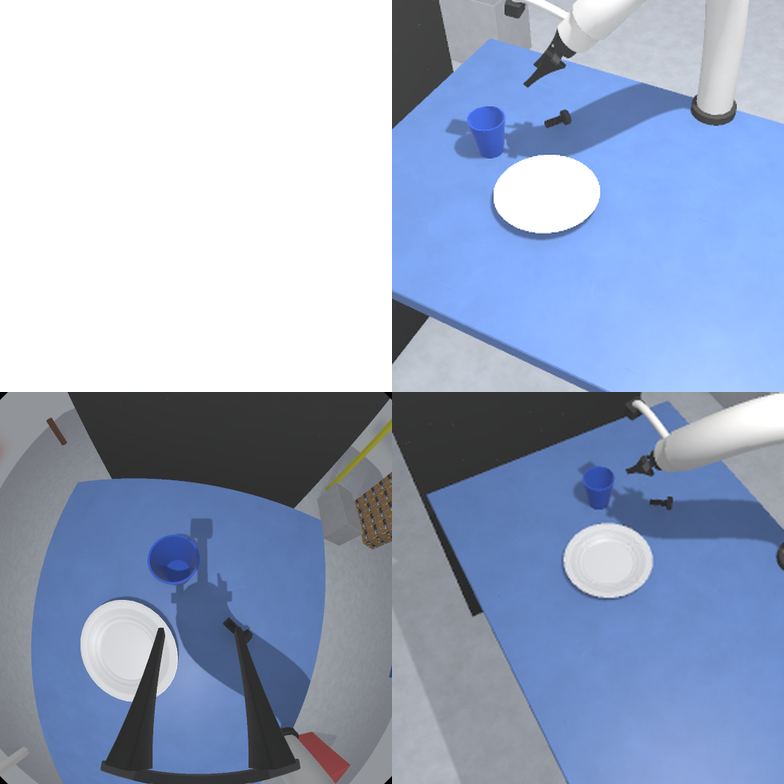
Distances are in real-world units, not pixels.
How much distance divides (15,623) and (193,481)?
2.138 metres

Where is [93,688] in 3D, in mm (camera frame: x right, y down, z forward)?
(-208, 204, 257)

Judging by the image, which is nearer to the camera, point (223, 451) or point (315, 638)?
point (315, 638)

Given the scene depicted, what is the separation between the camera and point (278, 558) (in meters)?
0.305

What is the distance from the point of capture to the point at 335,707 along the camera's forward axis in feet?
3.333

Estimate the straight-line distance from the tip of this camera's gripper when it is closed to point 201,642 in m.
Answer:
0.173

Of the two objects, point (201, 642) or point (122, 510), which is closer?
point (201, 642)

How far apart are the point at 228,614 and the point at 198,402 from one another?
45.2 centimetres

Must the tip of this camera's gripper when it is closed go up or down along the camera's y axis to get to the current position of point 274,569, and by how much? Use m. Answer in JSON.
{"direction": "up", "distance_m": 0.067}

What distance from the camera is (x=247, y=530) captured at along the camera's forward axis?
1.021ft

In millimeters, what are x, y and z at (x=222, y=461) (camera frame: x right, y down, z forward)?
(74, -356, 381)

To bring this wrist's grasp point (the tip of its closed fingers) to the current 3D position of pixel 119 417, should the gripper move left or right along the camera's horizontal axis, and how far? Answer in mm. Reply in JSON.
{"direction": "left", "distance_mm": 196}

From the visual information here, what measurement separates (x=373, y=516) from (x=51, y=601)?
2680 millimetres

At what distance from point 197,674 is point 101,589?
0.236m

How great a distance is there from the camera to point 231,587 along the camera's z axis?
29.4 cm

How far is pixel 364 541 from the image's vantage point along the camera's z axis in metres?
1.261

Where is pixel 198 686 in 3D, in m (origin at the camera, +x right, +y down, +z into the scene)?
(0.004, 0.176, 0.267)

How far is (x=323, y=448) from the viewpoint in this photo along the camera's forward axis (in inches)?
8.71

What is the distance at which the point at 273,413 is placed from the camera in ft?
0.624

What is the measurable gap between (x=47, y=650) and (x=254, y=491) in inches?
29.09

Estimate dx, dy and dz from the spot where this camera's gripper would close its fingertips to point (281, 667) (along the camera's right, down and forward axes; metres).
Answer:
(0.164, 0.125, 0.157)

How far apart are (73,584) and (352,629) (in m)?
2.061

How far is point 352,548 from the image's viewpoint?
1.266m

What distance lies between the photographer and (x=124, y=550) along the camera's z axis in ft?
0.978
